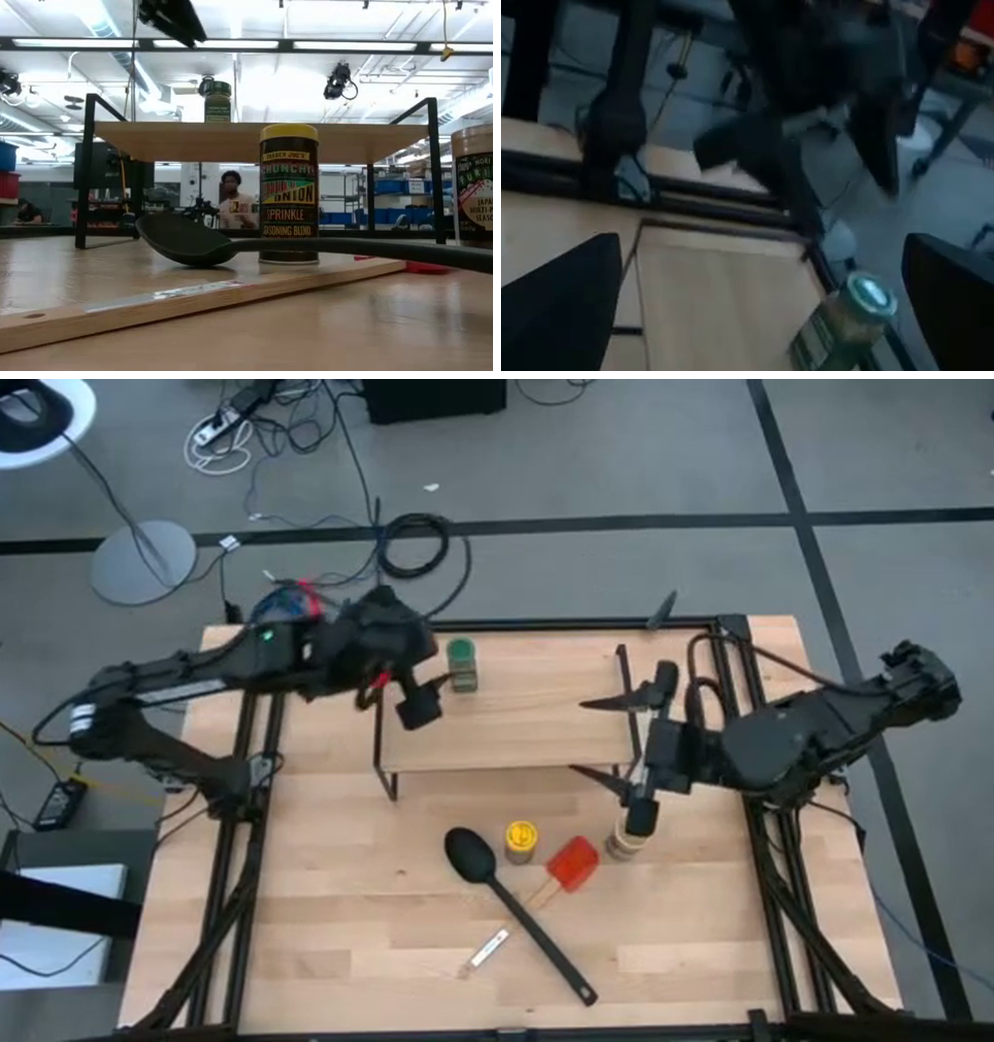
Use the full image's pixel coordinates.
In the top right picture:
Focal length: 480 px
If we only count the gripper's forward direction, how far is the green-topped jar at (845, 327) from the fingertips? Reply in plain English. To be level with the green-topped jar at (845, 327), the gripper must still advance 21.4 centimetres.
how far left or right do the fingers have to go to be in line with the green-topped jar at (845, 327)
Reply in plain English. Centering the tool tip on the green-topped jar at (845, 327) calls for a sideways translation of 9.1 centimetres to the right.
